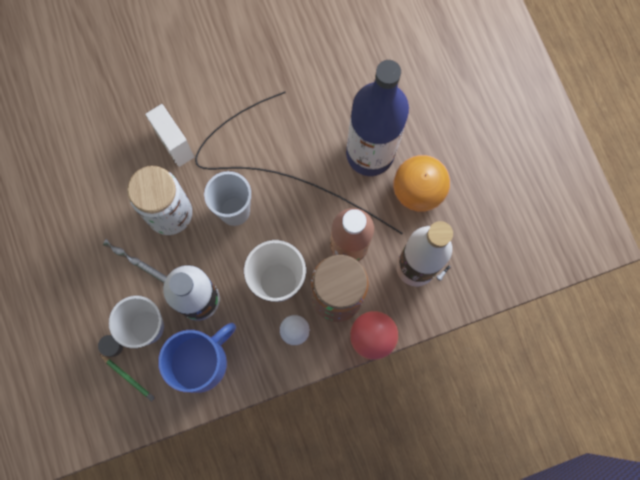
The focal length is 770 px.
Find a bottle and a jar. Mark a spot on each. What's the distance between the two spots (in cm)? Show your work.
Bottle: pixel (425, 254), depth ~ 99.5 cm
Jar: pixel (338, 288), depth ~ 100.6 cm
Offset across the image ~ 12.0 cm
Depth offset = 100.6 - 99.5 = 1.1 cm
Straight-line distance = sqrt(offset across the image**2 + depth offset**2) = sqrt(12.0**2 + 1.1**2) = 12.1 cm
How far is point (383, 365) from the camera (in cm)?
182.4
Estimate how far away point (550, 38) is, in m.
2.003
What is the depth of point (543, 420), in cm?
180.1
